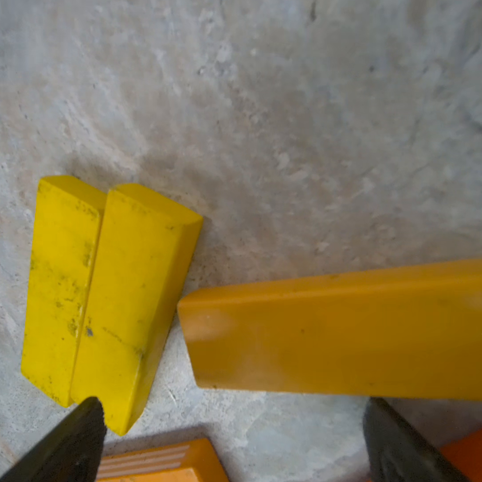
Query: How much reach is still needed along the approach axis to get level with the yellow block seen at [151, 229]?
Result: 2.3 centimeters
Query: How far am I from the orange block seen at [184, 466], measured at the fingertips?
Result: 4.1 centimeters
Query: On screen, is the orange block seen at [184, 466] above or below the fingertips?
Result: below
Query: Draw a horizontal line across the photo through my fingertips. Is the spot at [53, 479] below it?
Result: yes
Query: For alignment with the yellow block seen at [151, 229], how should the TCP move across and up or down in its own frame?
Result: left: 2.5 centimeters, then up: 4.8 centimeters
